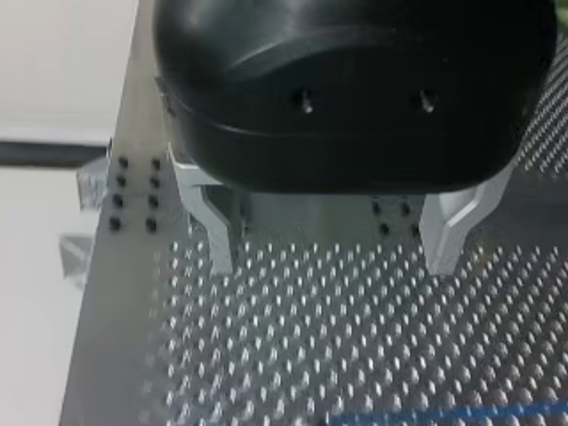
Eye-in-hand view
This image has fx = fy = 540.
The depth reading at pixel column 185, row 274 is 43.3 centimetres.
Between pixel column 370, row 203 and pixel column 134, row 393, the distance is 29.1 centimetres.
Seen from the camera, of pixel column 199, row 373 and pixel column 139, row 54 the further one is pixel column 139, row 54.
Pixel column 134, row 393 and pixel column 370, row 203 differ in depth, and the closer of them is pixel column 134, row 393.
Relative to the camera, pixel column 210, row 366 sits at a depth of 36.6 centimetres.
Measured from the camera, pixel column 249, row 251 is 45.9 centimetres away.
